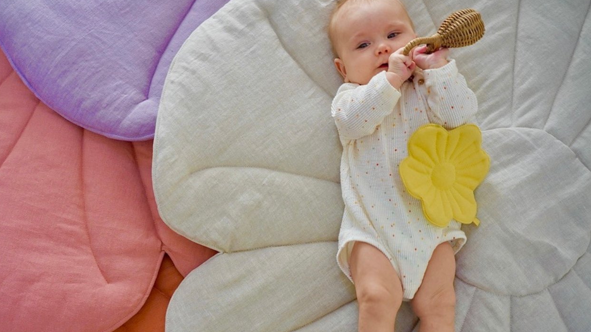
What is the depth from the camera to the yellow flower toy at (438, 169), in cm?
107.6
